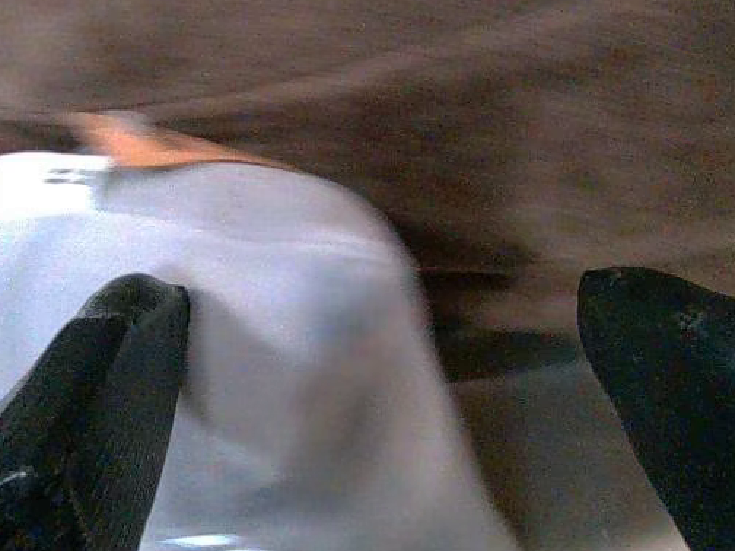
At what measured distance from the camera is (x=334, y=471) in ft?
0.383

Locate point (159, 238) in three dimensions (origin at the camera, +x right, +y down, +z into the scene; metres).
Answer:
(-0.040, -0.007, 0.112)

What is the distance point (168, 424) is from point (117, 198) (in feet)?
0.162

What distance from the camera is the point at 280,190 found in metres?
0.121

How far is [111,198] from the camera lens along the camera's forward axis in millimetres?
117

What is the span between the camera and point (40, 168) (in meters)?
0.123

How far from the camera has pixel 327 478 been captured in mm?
117

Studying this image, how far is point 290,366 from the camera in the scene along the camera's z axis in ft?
0.345

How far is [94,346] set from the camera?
72 mm

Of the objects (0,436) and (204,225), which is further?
(204,225)

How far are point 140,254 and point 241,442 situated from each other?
0.132ft

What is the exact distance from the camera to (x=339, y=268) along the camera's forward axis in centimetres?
10.8

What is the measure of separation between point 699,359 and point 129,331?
0.234 feet

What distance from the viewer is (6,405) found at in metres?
0.064

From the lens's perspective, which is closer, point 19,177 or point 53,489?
point 53,489

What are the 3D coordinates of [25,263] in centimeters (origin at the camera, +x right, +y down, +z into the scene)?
(-6.9, -0.2, 11.6)

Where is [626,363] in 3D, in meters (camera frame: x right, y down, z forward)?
(0.039, 0.013, 0.091)

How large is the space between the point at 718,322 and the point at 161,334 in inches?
3.02

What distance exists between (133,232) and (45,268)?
2.0 centimetres

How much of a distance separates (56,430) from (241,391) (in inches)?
1.80
